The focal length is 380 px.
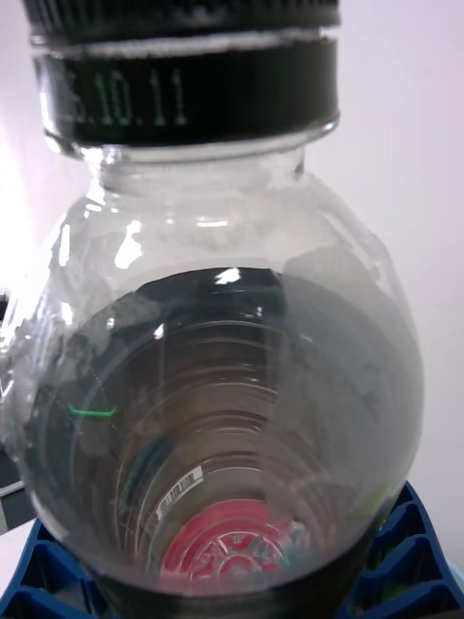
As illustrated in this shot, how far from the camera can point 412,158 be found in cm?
47.6

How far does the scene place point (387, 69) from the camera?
1.514 ft

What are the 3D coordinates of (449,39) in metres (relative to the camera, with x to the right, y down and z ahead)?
(0.254, -0.314, 0.433)

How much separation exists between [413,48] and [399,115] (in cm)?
7.2

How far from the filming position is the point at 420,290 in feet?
1.676

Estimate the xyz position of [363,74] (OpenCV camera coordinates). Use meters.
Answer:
(0.171, -0.299, 0.473)

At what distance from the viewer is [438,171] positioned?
468 mm

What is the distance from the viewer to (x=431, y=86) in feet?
1.474

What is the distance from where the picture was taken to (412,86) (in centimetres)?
45.6

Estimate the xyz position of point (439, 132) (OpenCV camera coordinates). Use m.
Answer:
(0.258, -0.219, 0.458)

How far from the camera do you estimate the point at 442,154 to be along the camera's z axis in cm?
46.2

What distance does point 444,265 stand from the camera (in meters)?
0.493

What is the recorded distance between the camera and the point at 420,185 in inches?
18.91
